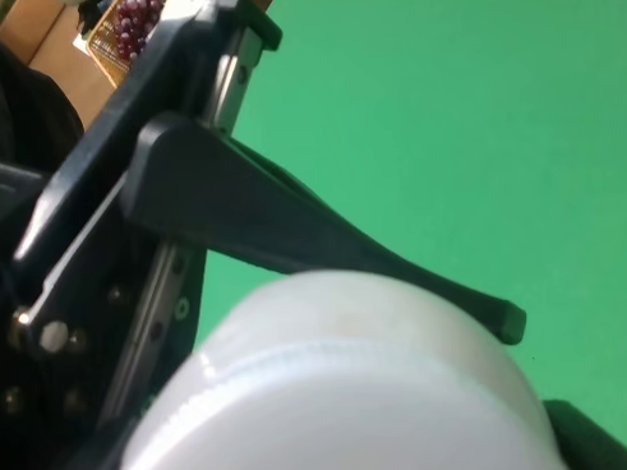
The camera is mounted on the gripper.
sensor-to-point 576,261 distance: 425 mm
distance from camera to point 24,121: 1189 mm
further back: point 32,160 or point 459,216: point 32,160
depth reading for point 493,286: 453 mm
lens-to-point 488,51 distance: 542 mm
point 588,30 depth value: 493 mm
